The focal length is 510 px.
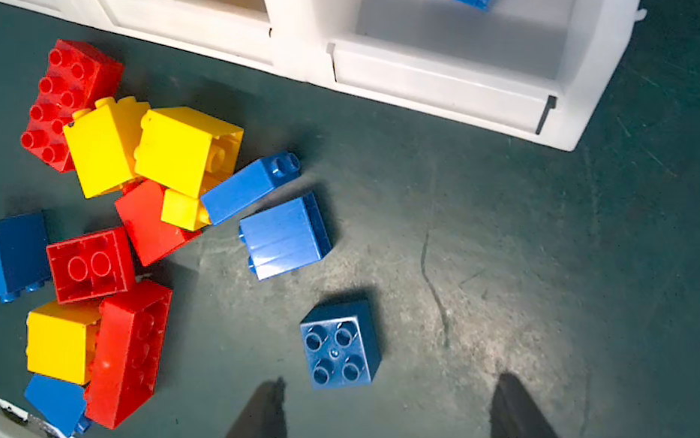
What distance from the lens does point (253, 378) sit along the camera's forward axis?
1.005 feet

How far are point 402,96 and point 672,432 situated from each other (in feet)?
0.628

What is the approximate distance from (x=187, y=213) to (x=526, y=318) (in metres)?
0.174

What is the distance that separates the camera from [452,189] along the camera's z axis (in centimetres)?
25.1

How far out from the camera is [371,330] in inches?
10.77

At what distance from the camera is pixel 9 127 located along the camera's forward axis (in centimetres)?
32.3

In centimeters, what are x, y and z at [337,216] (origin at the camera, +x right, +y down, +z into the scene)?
(-0.6, -0.3, 27.2)

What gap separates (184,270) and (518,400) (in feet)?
0.820

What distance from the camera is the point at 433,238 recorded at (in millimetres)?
259

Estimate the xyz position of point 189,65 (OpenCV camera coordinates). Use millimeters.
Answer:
(-90, -82, 279)

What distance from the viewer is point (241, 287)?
29.7 cm

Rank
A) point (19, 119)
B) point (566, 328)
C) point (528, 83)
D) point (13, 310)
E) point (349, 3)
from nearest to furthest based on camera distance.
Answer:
point (528, 83) < point (349, 3) < point (566, 328) < point (19, 119) < point (13, 310)

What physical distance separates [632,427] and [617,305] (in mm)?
54

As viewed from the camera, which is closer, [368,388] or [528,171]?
[528,171]

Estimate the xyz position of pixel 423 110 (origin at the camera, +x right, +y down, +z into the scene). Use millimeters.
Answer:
(32, -45, 215)

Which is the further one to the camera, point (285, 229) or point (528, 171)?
point (285, 229)

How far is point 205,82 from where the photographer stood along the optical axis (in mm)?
278

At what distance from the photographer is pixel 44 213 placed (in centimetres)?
32.8

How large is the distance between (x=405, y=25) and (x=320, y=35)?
0.057 m

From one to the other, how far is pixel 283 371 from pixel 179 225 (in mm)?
97

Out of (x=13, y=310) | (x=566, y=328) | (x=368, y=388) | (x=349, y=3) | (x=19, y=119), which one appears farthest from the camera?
(x=13, y=310)

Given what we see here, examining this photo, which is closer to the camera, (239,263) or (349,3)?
(349,3)

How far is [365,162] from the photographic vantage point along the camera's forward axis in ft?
0.857
